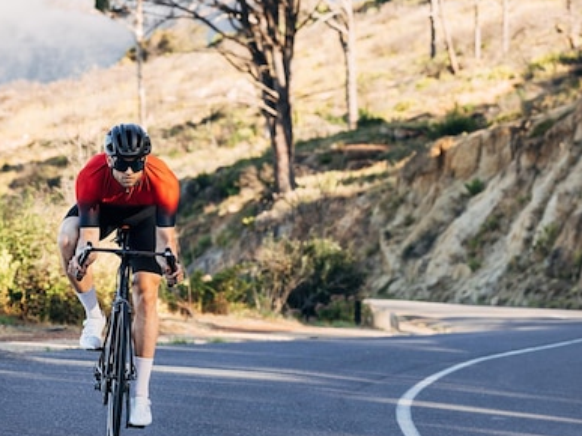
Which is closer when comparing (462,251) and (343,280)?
(343,280)

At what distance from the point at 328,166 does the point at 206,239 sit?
5601mm

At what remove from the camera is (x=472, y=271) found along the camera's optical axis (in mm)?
36666

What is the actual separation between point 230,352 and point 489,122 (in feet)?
105

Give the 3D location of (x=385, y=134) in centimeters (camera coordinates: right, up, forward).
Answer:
(385, 339, 5227)

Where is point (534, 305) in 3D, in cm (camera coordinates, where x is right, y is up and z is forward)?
(617, -223, 3263)

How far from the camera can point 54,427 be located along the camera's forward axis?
322 inches

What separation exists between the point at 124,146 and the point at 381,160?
43.0m

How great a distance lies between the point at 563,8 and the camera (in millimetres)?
80062

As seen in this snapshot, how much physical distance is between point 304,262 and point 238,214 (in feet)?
70.6

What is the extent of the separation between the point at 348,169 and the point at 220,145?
55.6ft

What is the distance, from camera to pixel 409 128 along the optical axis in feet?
171

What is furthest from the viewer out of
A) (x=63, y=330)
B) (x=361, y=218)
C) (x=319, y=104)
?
(x=319, y=104)

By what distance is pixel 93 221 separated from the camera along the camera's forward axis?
289 inches

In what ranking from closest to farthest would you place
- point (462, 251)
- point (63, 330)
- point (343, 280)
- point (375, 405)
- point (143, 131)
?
point (143, 131) < point (375, 405) < point (63, 330) < point (343, 280) < point (462, 251)

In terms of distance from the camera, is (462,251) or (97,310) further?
(462,251)

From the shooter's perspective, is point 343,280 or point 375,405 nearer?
point 375,405

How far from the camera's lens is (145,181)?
24.2 ft

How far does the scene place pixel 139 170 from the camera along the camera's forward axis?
7161 mm

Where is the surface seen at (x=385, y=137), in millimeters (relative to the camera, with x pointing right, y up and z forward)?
(3830, 3254, 51984)

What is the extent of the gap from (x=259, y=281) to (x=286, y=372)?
1370 cm

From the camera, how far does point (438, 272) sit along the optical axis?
3808cm

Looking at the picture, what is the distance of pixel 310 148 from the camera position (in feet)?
174
